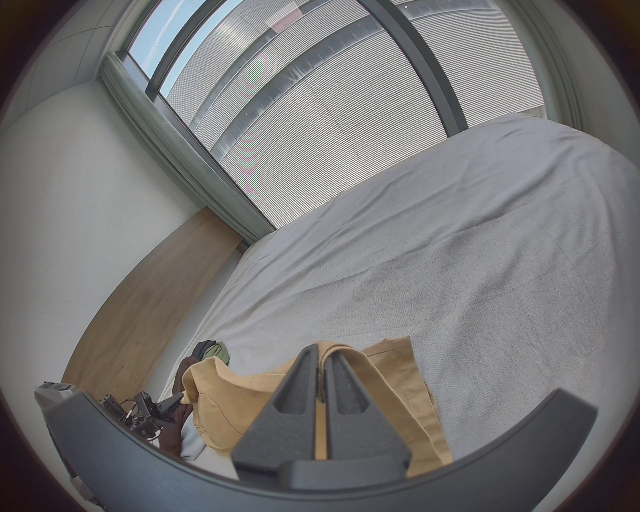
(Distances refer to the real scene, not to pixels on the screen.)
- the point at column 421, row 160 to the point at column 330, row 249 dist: 56.4cm
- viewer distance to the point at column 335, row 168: 98.2cm
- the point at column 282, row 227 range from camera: 113.4cm
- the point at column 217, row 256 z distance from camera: 109.5cm
